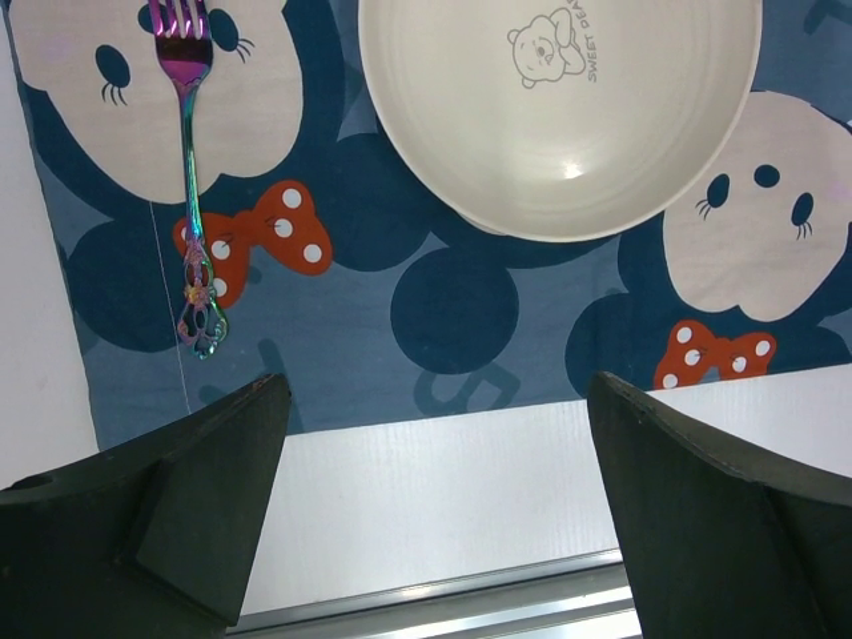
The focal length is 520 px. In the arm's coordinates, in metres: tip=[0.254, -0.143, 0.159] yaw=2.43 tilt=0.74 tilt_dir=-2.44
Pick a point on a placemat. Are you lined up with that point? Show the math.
Placemat: pixel (394, 312)
Spot straight below the gripper: (401, 319)
Gap right in the image ~ -0.004 m
Gap up in the image ~ 0.005 m
Image right, in the arm's axes = (cos(yaw), sin(yaw)) = (cos(2.43), sin(2.43)) = (-0.757, 0.653)
Image up, in the arm's axes = (-sin(yaw), cos(yaw)) = (-0.653, -0.757)
Move = gap right * image right + gap up * image up = -0.004 * (-0.757, 0.653) + 0.005 * (-0.653, -0.757) = (0.000, -0.006) m
New position = tip + move = (0.254, -0.143) + (0.000, -0.006) = (0.254, -0.149) m
Distance to move = sqrt(0.000**2 + (-0.006)**2) = 0.006 m
Lined up (within 0.02 m)? 0.006 < 0.02, so yes
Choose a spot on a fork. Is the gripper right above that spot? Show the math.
Fork: pixel (181, 36)
Spot straight below the gripper: (401, 319)
Gap right in the image ~ -0.105 m
Gap up in the image ~ 0.142 m
Image right, in the arm's axes = (cos(yaw), sin(yaw)) = (cos(2.43), sin(2.43)) = (-0.757, 0.653)
Image up, in the arm's axes = (-sin(yaw), cos(yaw)) = (-0.653, -0.757)
Move = gap right * image right + gap up * image up = -0.105 * (-0.757, 0.653) + 0.142 * (-0.653, -0.757) = (-0.013, -0.176) m
New position = tip + move = (0.254, -0.143) + (-0.013, -0.176) = (0.241, -0.319) m
Distance to move = sqrt((-0.013)**2 + (-0.176)**2) = 0.176 m
Lined up (within 0.02 m)? 0.176 >= 0.02, so no
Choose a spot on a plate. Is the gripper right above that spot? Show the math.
Plate: pixel (557, 120)
Spot straight below the gripper: (401, 319)
Gap right in the image ~ 0.084 m
Gap up in the image ~ 0.107 m
Image right, in the arm's axes = (cos(yaw), sin(yaw)) = (cos(2.43), sin(2.43)) = (-0.757, 0.653)
Image up, in the arm's axes = (-sin(yaw), cos(yaw)) = (-0.653, -0.757)
Move = gap right * image right + gap up * image up = 0.084 * (-0.757, 0.653) + 0.107 * (-0.653, -0.757) = (-0.133, -0.026) m
New position = tip + move = (0.254, -0.143) + (-0.133, -0.026) = (0.121, -0.169) m
Distance to move = sqrt((-0.133)**2 + (-0.026)**2) = 0.136 m
Lined up (within 0.02 m)? 0.136 >= 0.02, so no
